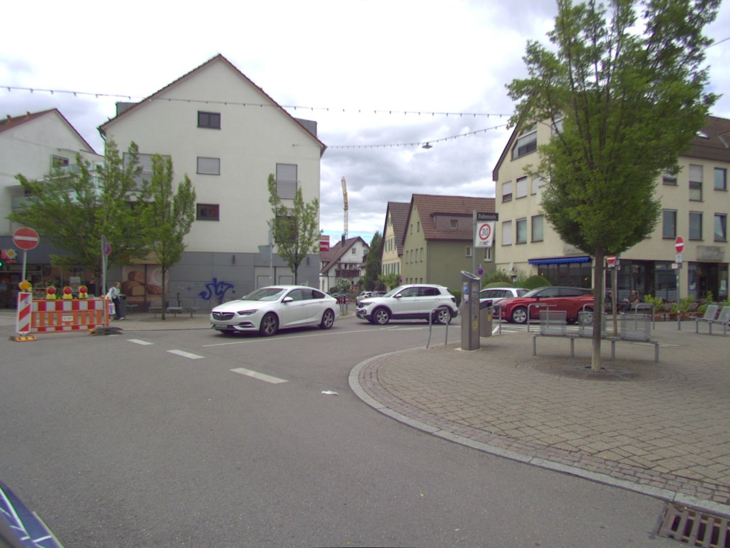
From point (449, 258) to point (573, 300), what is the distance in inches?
955

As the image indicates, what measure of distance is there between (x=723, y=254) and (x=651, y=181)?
2806 centimetres

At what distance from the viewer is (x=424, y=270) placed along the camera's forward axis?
43.1 m

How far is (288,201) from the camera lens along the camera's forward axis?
29091 millimetres

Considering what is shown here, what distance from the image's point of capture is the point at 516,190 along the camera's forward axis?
107 feet

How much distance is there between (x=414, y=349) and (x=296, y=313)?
4.38 meters

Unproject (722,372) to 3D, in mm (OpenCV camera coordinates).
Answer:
(5729, 1533, 7298)

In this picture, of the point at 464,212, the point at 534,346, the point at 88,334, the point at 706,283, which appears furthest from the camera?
the point at 464,212

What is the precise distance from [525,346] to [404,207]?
45.2m

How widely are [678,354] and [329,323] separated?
971cm

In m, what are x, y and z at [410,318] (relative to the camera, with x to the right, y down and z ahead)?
(1.76, 1.70, 17.74)

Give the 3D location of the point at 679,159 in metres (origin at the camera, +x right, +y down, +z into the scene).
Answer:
(5.03, -1.78, 7.26)

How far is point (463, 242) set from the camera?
141 ft

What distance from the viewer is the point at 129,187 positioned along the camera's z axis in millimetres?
23180

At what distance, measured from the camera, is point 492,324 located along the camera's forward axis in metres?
20.5

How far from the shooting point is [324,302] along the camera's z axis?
15.1 m

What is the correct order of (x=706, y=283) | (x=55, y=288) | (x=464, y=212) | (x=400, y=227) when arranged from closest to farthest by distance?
(x=55, y=288) < (x=706, y=283) < (x=464, y=212) < (x=400, y=227)

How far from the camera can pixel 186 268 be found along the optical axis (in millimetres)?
27510

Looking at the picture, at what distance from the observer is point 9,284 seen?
119ft

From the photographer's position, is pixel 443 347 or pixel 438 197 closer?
pixel 443 347

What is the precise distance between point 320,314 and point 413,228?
33.0m

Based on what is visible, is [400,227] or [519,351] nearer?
[519,351]
